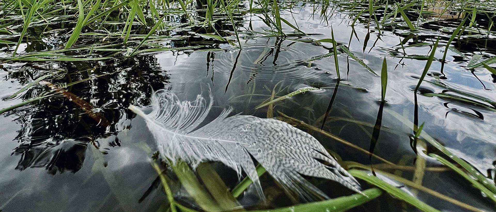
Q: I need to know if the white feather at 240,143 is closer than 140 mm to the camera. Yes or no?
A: yes
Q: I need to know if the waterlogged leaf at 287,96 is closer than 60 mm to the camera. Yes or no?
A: no
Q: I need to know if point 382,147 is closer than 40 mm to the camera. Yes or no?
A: no
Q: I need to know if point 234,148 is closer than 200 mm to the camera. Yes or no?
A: yes
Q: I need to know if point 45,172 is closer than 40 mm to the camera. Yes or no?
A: no
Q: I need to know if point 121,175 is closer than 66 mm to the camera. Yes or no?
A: no
